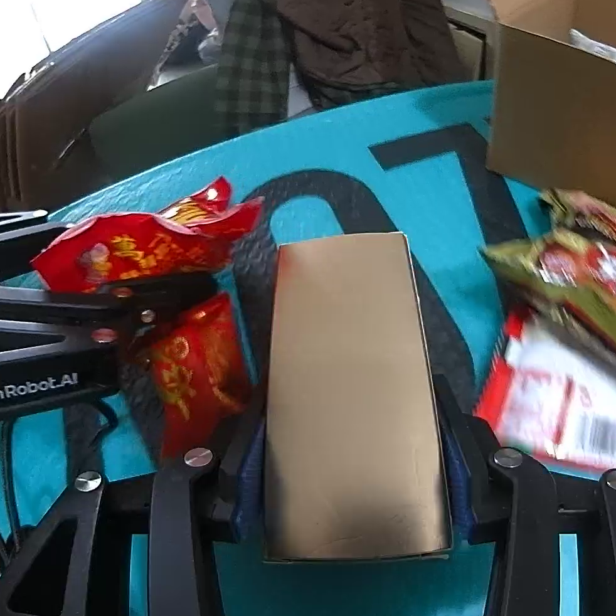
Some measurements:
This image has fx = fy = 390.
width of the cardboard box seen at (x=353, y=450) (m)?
0.042
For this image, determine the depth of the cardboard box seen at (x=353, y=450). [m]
0.085
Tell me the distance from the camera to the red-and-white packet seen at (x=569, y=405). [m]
0.114
